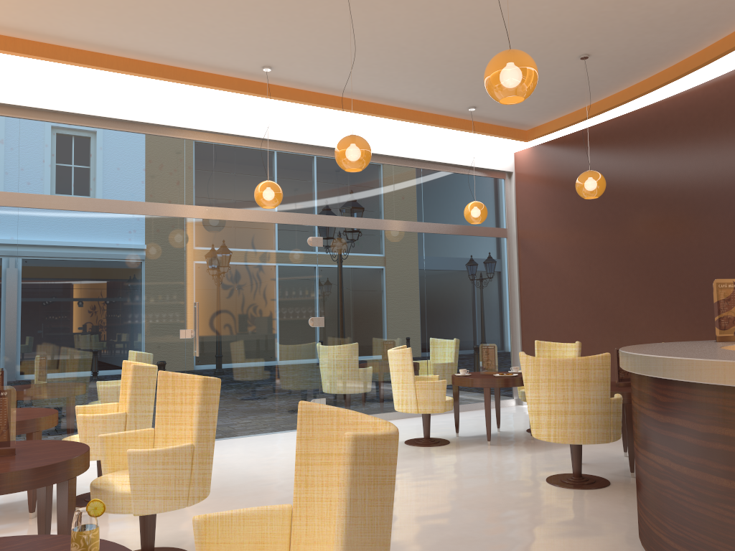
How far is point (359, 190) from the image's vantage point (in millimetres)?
8323

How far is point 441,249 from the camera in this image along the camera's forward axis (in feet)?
29.3

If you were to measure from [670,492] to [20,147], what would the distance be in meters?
6.35

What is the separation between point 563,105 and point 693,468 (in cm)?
630

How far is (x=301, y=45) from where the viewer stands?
6230 mm

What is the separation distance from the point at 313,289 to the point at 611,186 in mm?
4008

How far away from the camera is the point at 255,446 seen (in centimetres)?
673

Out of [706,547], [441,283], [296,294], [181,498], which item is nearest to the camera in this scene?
[706,547]

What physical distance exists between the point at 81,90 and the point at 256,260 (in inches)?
101

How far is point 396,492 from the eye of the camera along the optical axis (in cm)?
479

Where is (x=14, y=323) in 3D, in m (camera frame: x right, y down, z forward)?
(-3.44, 0.47, 6.20)

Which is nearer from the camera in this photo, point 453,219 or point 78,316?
point 78,316

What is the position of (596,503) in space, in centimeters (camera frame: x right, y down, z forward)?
(158, 157, 439)

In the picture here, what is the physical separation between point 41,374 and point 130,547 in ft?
10.5

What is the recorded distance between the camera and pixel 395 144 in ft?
28.1

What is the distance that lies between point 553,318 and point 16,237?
22.0 feet

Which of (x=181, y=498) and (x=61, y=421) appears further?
(x=61, y=421)

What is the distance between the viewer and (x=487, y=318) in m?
9.27

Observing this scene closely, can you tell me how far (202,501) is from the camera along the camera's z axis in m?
4.66

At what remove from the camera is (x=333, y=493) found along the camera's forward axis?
207 cm

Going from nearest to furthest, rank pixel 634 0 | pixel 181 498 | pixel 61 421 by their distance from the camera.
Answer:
1. pixel 181 498
2. pixel 634 0
3. pixel 61 421

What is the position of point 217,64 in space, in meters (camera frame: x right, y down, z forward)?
(-1.56, -2.20, 6.65)
